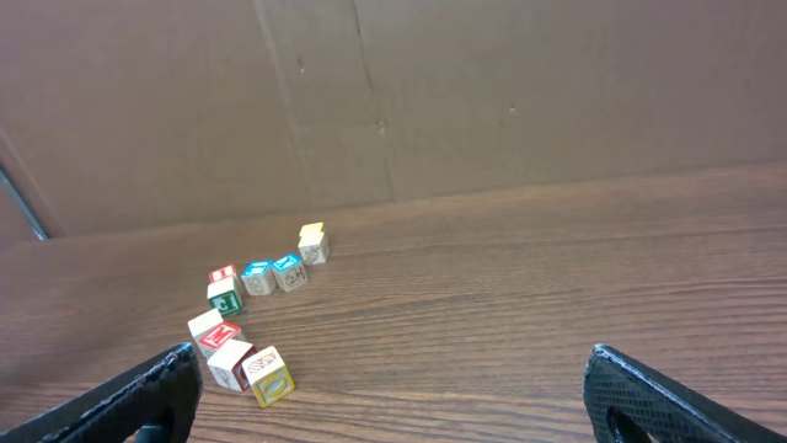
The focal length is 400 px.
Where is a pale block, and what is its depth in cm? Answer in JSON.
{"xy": [288, 266], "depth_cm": 46.8}
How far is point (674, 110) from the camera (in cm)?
51.4
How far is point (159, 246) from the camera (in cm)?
69.0
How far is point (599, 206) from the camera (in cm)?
50.4
